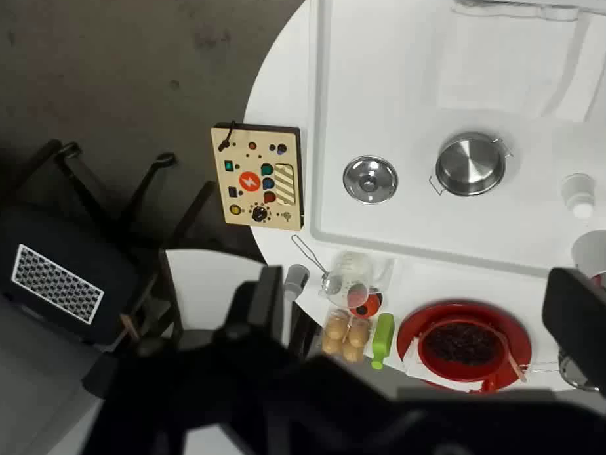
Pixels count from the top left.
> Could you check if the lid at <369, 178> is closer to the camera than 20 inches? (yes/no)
no
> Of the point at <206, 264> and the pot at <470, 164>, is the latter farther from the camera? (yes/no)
no
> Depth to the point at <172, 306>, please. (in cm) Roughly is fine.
Somewhere near 170 centimeters.
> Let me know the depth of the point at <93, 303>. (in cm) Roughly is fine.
I'd say 162 centimeters.
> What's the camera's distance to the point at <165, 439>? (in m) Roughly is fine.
It's about 0.09 meters away.
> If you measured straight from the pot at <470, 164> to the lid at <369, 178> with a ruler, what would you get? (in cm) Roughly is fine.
My estimate is 17 centimeters.
